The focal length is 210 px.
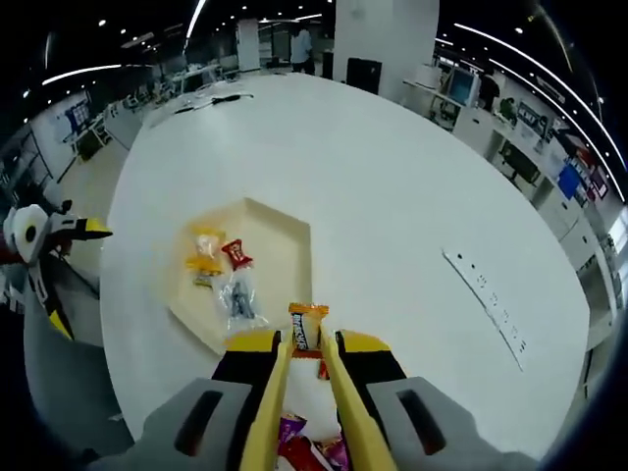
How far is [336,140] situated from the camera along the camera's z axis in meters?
0.490

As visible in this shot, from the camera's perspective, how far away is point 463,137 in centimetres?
144.6

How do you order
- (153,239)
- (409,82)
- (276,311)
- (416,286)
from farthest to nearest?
(409,82)
(153,239)
(416,286)
(276,311)

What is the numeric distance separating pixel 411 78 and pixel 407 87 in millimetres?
204

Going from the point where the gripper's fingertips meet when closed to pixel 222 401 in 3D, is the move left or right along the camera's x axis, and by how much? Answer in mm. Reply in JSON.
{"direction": "left", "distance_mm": 39}

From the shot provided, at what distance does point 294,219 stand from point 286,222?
1.6 centimetres

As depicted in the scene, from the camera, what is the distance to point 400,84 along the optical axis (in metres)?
1.831

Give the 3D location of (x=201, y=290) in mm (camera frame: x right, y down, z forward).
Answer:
(-145, 68, 245)

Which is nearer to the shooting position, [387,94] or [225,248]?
[225,248]

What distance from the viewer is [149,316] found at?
0.720 ft

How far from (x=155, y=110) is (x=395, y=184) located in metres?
1.481

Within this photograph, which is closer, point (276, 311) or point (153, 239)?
point (276, 311)

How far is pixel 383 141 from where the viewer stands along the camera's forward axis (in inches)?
19.91

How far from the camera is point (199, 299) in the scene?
9.37 inches

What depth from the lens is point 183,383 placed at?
0.174 m

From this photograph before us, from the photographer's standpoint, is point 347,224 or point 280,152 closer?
point 347,224

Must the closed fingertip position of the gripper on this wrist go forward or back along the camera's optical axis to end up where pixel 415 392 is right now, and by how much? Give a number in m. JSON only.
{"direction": "back", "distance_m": 0.082}

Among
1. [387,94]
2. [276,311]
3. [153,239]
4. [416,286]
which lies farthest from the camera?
[387,94]

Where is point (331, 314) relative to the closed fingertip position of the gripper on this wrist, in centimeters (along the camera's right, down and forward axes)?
(1.4, 3.5, 11.2)

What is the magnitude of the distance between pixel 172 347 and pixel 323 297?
21.4 centimetres

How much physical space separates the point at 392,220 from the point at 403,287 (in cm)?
12.3

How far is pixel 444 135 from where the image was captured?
60.2cm

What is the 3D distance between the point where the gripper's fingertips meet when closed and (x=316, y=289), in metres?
0.131

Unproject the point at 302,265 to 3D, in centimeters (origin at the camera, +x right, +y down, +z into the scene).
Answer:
(-0.9, 3.2, 26.3)

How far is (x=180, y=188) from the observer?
37.6 cm

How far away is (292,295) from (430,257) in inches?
8.63

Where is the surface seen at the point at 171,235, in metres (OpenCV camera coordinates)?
(-0.241, -0.007, 0.303)
